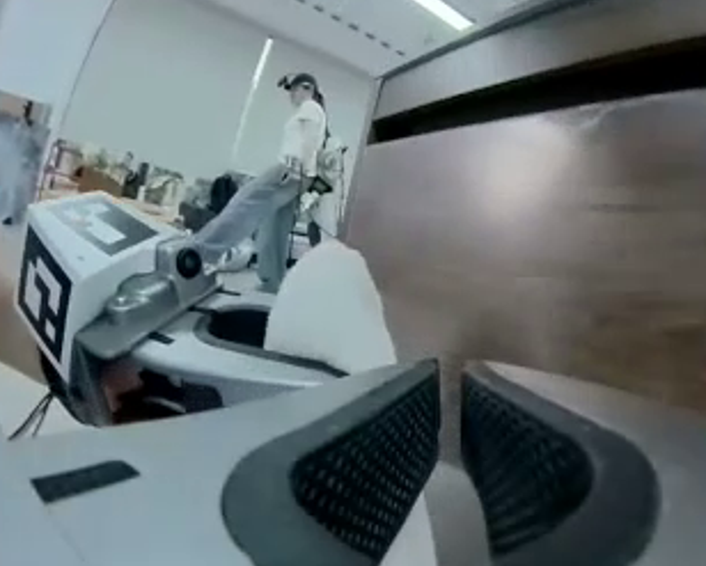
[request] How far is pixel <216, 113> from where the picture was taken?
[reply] Approx. 139.5 in.
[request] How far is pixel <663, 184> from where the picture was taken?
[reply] Approx. 4.3 in.
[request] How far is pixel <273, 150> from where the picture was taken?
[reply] Approx. 153.6 in.
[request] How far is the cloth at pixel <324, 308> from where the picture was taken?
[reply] Approx. 6.9 in.
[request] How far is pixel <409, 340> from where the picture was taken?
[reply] Approx. 10.9 in.
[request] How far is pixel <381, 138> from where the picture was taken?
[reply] Approx. 14.0 in.
